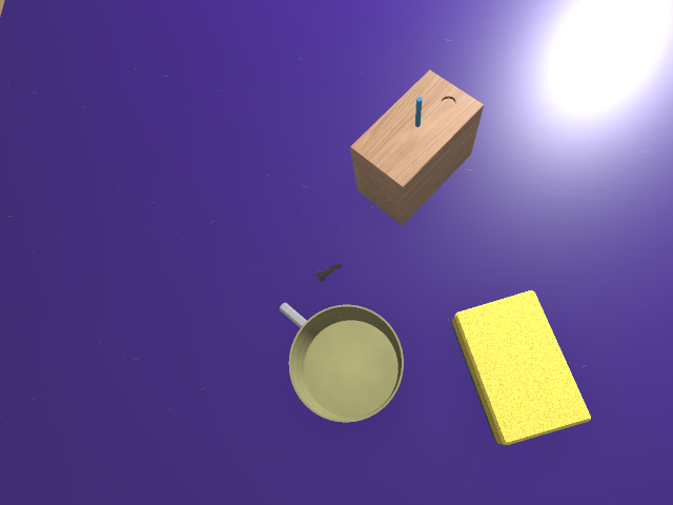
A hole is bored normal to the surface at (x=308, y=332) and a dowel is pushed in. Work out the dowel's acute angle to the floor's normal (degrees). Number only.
86
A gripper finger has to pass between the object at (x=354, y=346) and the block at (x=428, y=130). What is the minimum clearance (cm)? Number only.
9.7
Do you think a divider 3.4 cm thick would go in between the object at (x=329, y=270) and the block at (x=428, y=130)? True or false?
true
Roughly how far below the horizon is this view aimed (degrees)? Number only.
69
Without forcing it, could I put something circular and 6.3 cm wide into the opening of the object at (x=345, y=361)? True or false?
true
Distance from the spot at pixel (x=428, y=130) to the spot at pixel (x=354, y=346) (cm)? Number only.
19.9
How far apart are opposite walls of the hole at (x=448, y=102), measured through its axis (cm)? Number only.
1.2
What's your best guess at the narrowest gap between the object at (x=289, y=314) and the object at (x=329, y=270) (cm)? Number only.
3.6
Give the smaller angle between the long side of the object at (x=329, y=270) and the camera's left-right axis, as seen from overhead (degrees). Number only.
29
